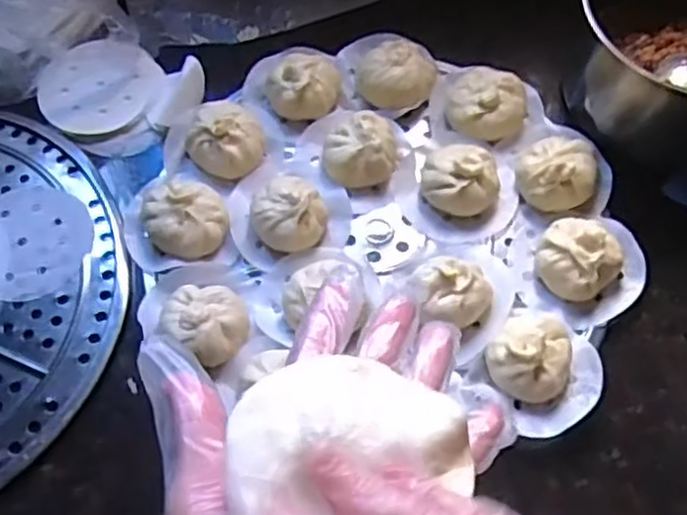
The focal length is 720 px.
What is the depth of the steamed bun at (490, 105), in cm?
59.8
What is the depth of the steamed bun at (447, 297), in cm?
51.3
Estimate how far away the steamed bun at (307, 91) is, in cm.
60.5
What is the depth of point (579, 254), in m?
0.504
